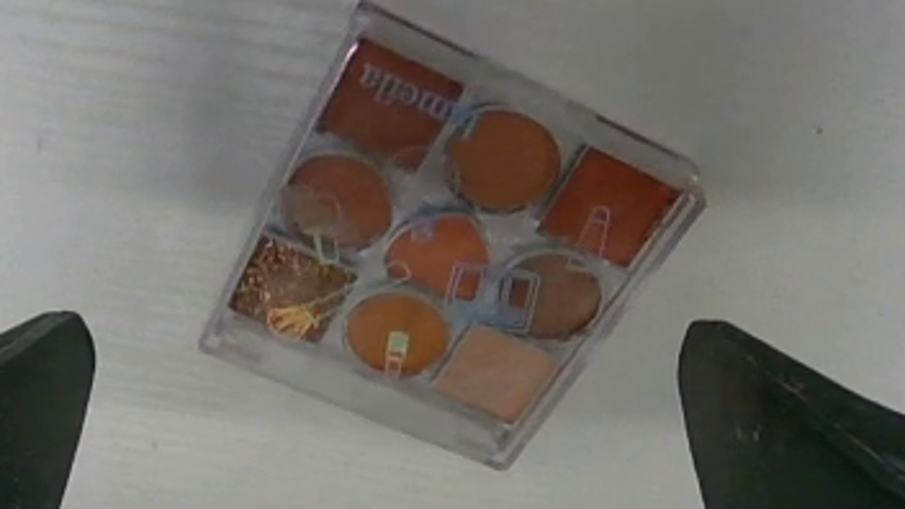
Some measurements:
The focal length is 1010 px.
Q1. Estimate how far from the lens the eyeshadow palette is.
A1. 6.9 inches, roughly.

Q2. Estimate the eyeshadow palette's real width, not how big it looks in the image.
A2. Probably around 2.7 inches.

